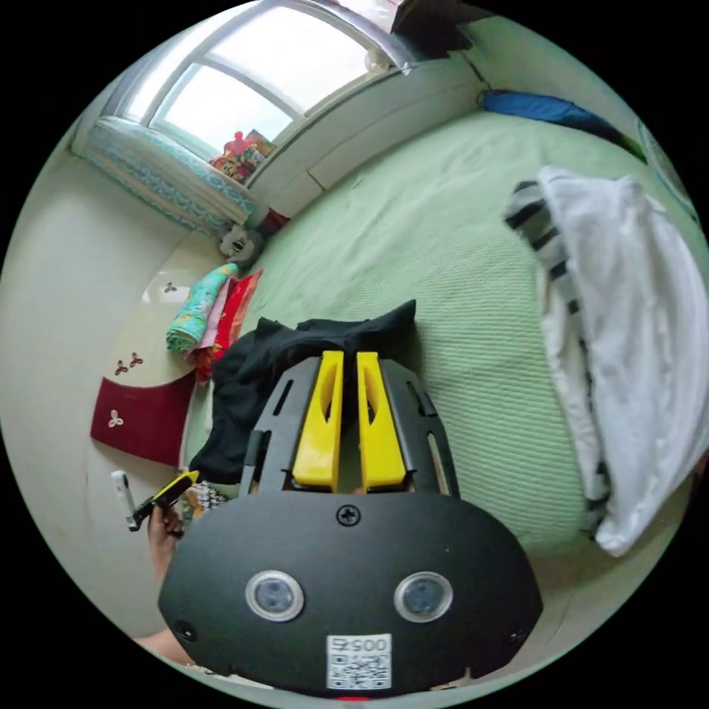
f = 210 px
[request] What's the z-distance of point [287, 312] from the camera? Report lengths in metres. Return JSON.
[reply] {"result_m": 0.741}
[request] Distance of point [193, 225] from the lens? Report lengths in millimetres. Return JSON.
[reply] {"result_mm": 1396}
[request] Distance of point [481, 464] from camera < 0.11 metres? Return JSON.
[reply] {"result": false}
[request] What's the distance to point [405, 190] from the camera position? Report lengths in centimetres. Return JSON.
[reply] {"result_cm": 60.0}
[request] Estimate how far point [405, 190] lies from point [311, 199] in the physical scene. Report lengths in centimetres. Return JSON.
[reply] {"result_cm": 126.3}
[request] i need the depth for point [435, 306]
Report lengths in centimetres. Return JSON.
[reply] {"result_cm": 34.9}
